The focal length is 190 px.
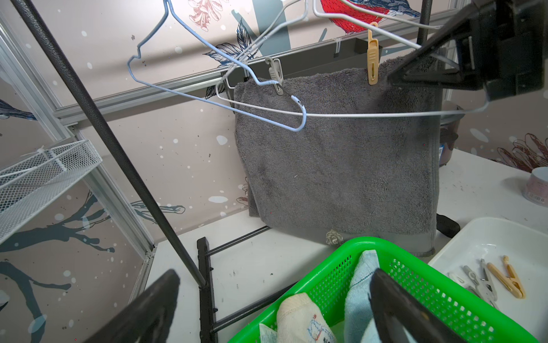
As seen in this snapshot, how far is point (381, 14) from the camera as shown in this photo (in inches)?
23.46

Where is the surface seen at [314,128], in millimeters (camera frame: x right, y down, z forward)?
(80, -71, 374)

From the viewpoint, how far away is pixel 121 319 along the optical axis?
0.07 m

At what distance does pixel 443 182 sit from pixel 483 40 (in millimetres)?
578

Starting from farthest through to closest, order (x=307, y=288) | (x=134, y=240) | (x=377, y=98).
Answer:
1. (x=134, y=240)
2. (x=307, y=288)
3. (x=377, y=98)

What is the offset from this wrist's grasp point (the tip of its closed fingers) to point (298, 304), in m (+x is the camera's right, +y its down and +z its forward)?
(0.038, 0.142, 0.193)

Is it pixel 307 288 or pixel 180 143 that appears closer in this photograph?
pixel 307 288

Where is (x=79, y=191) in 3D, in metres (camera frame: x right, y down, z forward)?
(-0.493, 0.056, 0.490)

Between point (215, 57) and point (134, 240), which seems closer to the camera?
point (215, 57)

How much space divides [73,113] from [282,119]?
493 millimetres

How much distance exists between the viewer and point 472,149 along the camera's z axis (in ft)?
2.39

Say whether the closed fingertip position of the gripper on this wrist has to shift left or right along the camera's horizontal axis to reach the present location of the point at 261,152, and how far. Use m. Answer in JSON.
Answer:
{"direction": "left", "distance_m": 0.026}

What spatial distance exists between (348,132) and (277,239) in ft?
1.10

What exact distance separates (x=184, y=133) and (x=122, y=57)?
8.50 inches

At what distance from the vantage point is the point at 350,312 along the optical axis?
306 mm

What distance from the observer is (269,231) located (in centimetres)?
57.7

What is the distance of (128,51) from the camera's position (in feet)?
1.54

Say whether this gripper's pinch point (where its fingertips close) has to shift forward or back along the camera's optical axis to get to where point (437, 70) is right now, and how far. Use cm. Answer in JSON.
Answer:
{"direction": "forward", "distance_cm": 11.1}

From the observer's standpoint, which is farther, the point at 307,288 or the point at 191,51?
the point at 191,51

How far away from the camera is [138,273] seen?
610 millimetres

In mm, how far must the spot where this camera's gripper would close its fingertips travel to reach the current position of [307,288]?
281

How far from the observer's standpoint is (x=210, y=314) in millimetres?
399

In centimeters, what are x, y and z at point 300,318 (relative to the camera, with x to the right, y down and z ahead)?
(4.1, 20.5, 28.0)

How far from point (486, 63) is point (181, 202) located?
72.7 centimetres

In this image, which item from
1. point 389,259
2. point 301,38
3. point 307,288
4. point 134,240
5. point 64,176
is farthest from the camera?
point 134,240

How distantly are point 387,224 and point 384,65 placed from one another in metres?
0.29

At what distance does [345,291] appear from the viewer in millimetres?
378
